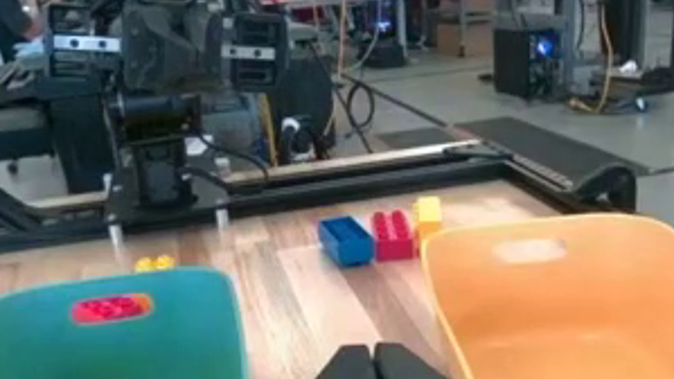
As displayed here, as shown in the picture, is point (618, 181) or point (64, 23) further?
point (618, 181)

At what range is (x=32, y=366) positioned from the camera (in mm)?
408

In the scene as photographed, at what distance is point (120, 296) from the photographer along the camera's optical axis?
42.0cm

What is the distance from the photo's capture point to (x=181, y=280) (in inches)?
16.55

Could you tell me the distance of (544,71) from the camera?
4.964 m

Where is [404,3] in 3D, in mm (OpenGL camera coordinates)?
(472, 1310, -5318)

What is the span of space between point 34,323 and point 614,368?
34.0 cm

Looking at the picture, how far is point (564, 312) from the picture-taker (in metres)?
0.462

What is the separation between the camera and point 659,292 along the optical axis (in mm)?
427

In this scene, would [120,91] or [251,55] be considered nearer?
[251,55]

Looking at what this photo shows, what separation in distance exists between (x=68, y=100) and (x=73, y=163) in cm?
9.6

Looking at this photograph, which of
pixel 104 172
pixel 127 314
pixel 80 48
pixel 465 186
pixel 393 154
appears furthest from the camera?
pixel 104 172

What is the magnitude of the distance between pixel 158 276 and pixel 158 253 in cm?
25.6

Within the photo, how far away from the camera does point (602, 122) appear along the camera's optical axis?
4360 millimetres

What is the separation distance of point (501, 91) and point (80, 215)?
4.809m

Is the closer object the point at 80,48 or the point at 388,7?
the point at 80,48

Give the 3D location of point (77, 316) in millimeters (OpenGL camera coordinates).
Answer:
(-152, -74, -415)

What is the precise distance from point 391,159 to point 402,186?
79mm

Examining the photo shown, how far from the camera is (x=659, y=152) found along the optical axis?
3.740 metres

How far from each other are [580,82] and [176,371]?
485.0 cm

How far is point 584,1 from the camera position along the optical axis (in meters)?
4.910

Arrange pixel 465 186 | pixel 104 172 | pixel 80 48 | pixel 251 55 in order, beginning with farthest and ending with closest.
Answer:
pixel 104 172
pixel 465 186
pixel 251 55
pixel 80 48

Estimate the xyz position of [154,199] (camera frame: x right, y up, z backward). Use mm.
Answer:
(-185, -11, -733)
